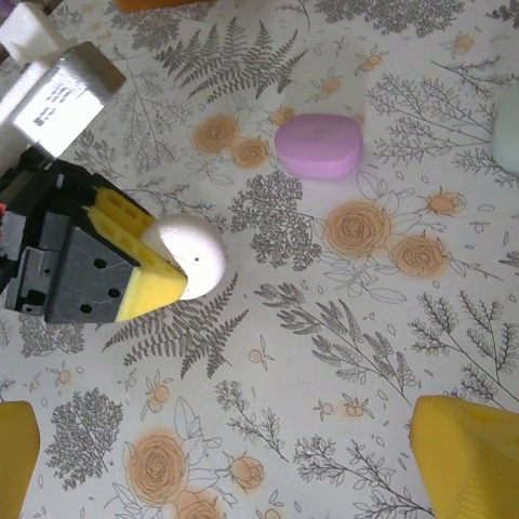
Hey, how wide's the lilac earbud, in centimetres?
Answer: about 5.7 cm
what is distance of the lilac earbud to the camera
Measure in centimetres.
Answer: about 27.8 cm
